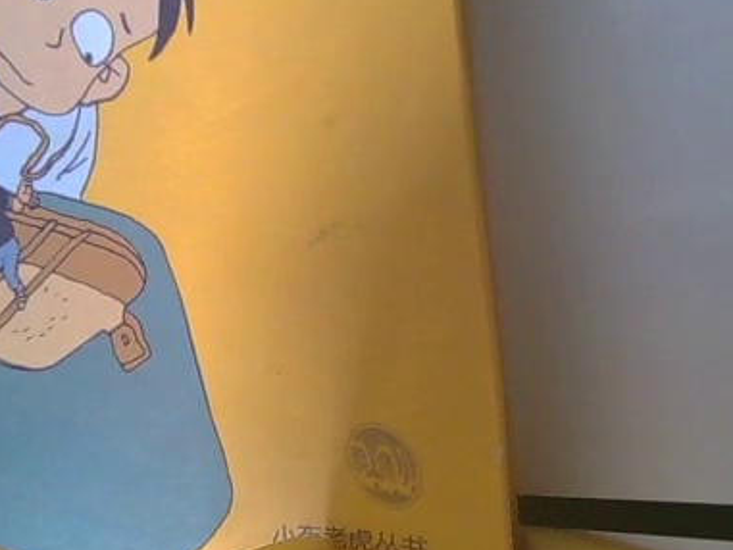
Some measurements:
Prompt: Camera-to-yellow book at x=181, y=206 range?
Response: It's 92 millimetres away.

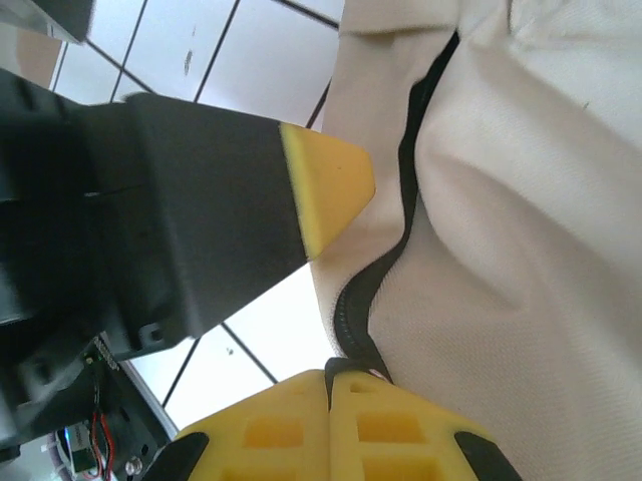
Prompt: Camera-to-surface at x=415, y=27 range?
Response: It's 165 millimetres away.

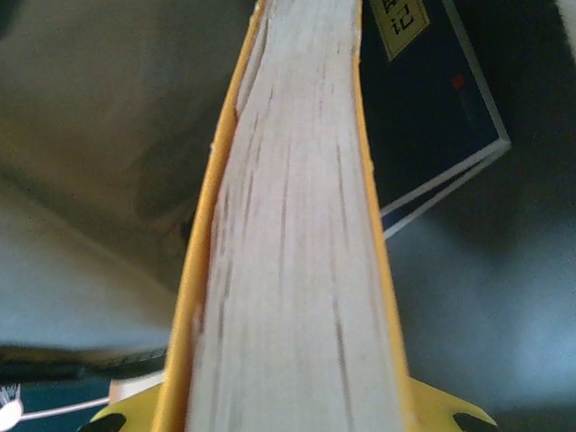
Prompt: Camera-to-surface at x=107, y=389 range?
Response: It's 606 millimetres away.

